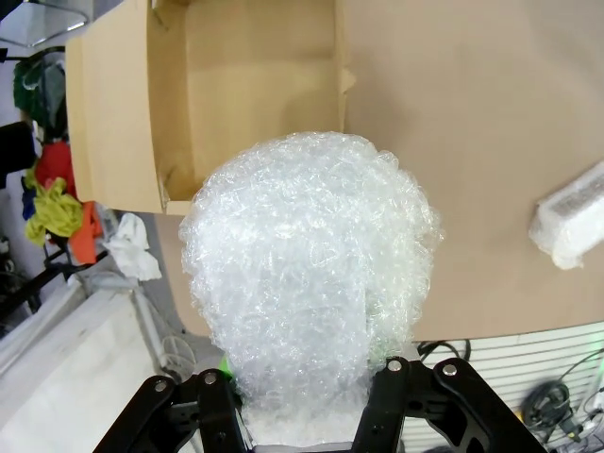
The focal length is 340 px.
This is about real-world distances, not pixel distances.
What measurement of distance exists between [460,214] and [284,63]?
0.270m

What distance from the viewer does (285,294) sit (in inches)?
3.75

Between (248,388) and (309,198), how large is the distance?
6.3 cm

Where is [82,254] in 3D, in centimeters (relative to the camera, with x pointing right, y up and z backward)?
(-101.6, -10.2, -133.9)

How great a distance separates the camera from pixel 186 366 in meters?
1.721

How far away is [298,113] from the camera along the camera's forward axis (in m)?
0.369

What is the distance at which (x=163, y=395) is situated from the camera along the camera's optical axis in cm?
9.1

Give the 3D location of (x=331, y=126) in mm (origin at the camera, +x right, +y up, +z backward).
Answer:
(30, 117, -369)

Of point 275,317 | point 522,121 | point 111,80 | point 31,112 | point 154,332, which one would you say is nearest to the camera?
point 275,317

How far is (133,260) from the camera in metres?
1.467

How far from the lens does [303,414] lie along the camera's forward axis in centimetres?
10.6

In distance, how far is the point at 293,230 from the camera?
0.304 feet

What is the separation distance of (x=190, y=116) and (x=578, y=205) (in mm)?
468

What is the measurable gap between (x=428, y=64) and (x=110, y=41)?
0.353 meters

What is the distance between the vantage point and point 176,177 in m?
0.358

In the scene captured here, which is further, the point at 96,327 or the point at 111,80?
the point at 96,327

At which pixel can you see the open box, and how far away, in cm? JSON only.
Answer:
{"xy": [236, 90], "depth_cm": 36.5}

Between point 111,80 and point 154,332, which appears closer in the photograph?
point 111,80
